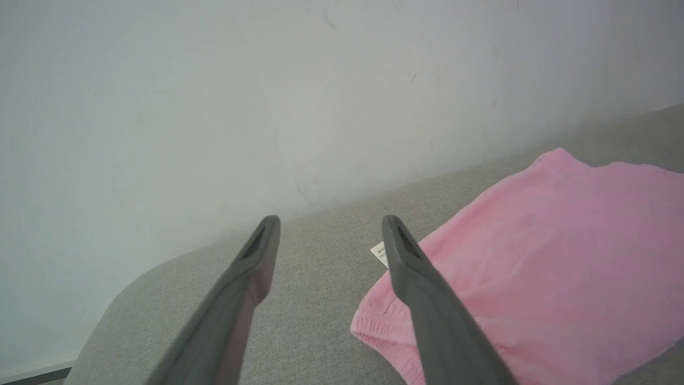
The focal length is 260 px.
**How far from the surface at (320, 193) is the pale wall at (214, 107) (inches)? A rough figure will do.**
8

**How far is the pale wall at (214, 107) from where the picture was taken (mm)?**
347

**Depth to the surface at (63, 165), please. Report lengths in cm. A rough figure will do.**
35

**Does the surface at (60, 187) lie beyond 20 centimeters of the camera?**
yes

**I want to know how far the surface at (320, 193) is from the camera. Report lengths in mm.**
456

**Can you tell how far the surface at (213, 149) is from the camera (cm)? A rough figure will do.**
38

